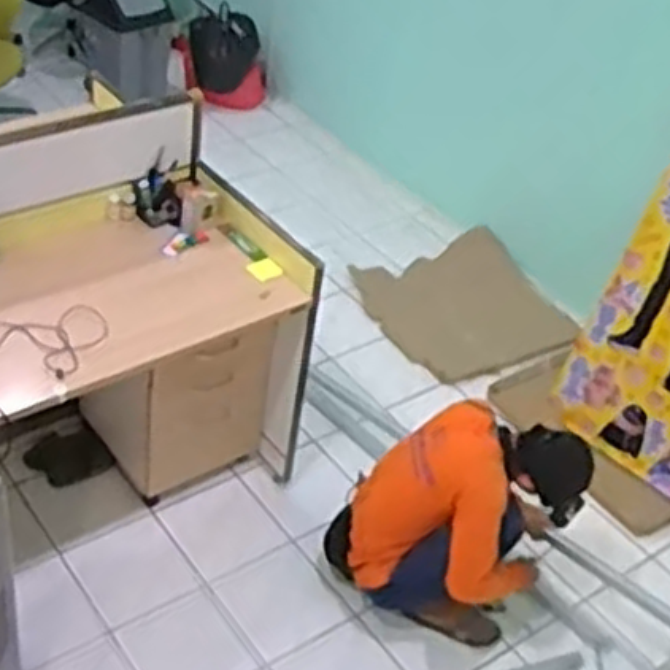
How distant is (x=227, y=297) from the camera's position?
9.085 ft

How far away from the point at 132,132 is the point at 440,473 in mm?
1255

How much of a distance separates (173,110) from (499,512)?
4.629ft

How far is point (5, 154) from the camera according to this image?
2562mm

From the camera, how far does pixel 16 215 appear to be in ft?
9.160

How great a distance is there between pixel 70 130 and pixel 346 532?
1.336 m

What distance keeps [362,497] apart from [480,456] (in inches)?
15.62

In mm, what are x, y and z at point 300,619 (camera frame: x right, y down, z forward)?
(-97, 797, 2882)

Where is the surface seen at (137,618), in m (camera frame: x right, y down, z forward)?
(-0.549, 0.787, 2.830)

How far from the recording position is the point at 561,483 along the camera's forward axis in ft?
8.756

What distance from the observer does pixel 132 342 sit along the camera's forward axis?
8.375 ft

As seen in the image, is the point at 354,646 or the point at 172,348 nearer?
the point at 172,348

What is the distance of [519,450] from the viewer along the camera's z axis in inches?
102.84

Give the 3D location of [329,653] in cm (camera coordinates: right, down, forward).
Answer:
(-1.7, 87.0, 282.1)

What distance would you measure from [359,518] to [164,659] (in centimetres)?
64.9

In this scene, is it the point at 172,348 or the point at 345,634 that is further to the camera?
the point at 345,634

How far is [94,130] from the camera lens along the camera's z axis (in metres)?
2.756

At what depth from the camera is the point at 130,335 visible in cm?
256.0

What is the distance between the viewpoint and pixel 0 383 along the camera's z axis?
7.777 ft

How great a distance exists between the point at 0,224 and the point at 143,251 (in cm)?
40.2
